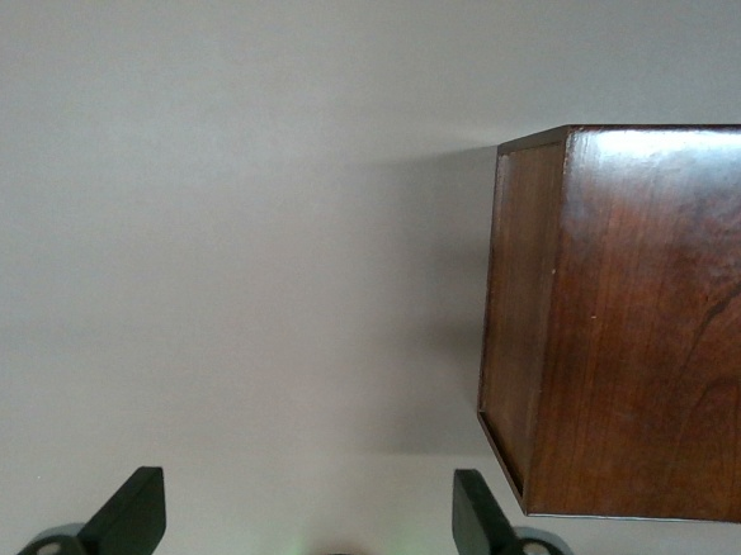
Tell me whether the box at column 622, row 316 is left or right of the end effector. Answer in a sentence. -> For alignment with the box at column 622, row 316, the direction of travel is right.
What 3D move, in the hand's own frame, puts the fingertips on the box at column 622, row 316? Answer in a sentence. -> You'd move 9.6 inches to the right, 1.4 inches up and 9.6 inches forward.
